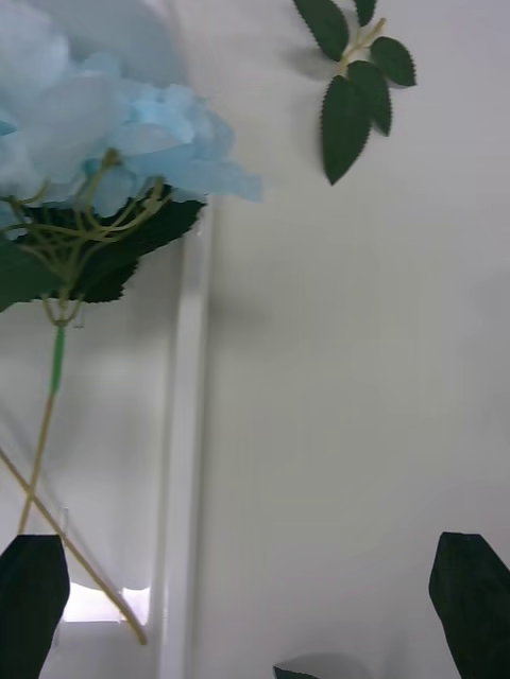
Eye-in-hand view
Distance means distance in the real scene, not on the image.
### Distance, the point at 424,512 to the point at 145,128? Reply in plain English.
The vector from the point at 424,512 to the point at 145,128 has a length of 0.290 m.

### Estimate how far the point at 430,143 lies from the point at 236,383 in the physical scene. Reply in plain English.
The direct distance between the point at 236,383 and the point at 430,143 works out to 0.242 m.

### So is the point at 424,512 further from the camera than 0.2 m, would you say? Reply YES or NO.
YES.

